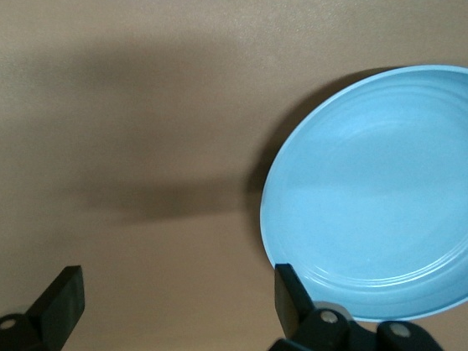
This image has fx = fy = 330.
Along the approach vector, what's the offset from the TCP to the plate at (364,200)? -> 8.0cm
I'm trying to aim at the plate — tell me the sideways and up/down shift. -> right: 13.4cm, up: 1.3cm
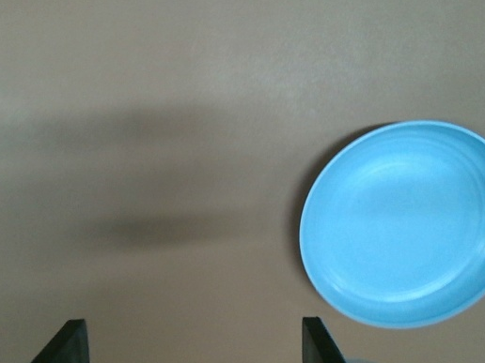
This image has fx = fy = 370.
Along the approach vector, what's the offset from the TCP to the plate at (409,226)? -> 18.0cm
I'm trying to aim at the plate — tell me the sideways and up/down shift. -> right: 19.2cm, up: 0.5cm
